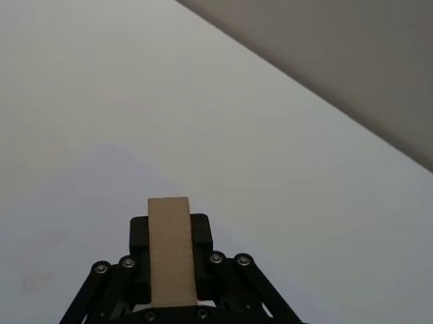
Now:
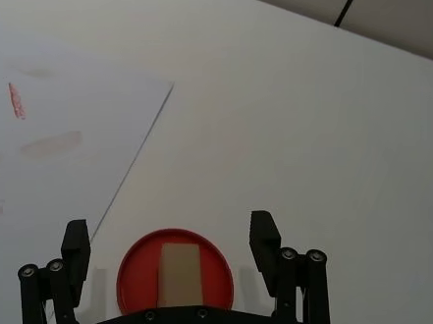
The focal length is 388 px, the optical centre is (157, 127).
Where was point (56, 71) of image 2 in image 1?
hidden
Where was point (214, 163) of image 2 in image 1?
out of view
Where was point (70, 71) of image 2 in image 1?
hidden
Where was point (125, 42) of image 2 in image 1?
[304, 244]
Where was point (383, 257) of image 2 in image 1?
out of view
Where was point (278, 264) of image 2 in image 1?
on the gripper
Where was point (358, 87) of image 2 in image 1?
out of view
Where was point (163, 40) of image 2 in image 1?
[356, 254]
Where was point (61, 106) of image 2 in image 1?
out of view
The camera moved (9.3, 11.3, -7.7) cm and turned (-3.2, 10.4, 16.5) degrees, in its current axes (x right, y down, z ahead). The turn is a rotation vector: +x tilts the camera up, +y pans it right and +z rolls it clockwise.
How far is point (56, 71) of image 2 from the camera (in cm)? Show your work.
In image 1: hidden, so can't triangulate
Depth by eye ~ 31.4 cm
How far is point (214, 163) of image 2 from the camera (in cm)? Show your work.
In image 1: out of view, so can't triangulate
Depth by eye ~ 27.8 cm
